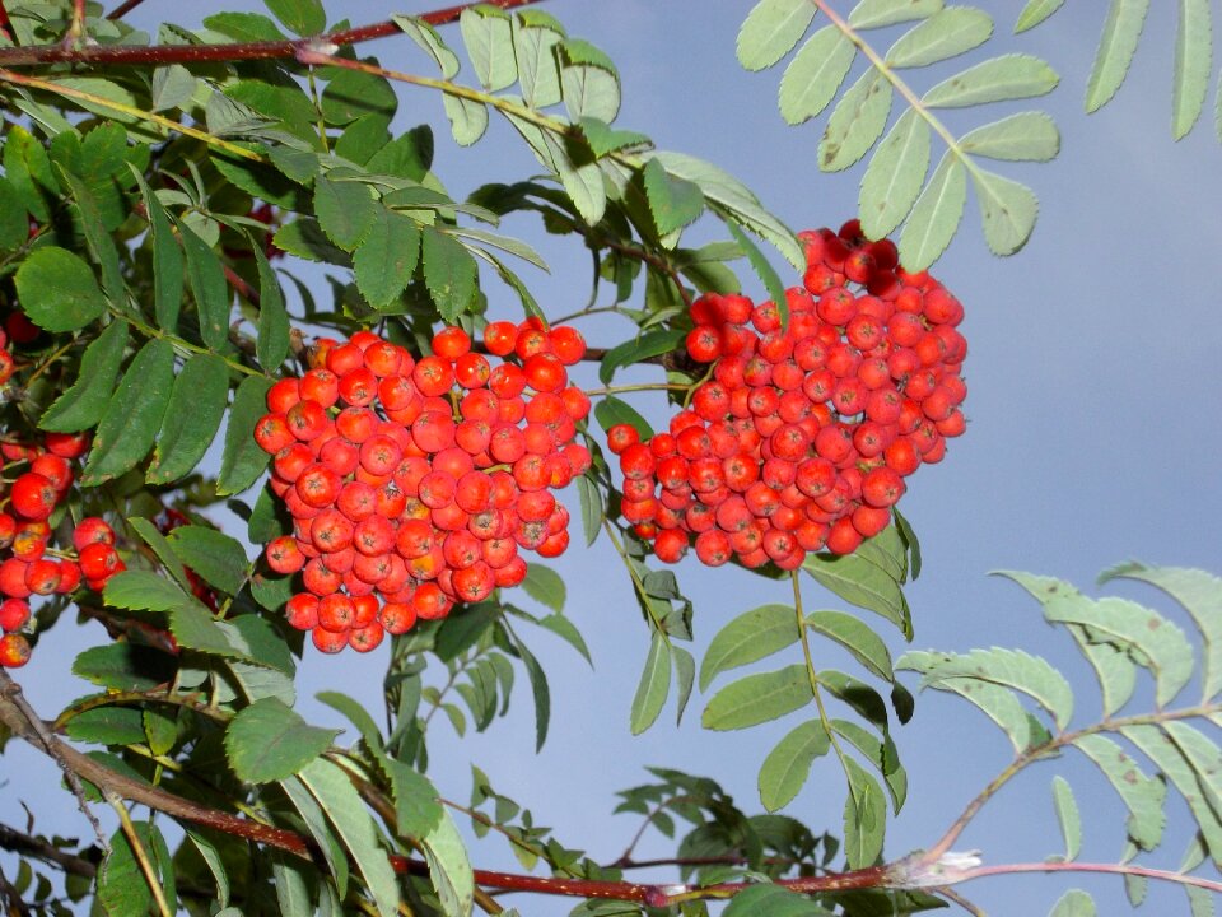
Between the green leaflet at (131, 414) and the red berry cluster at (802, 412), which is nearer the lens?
the green leaflet
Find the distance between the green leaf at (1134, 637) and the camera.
roughly 357 mm
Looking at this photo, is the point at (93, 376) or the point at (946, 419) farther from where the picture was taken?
the point at (946, 419)
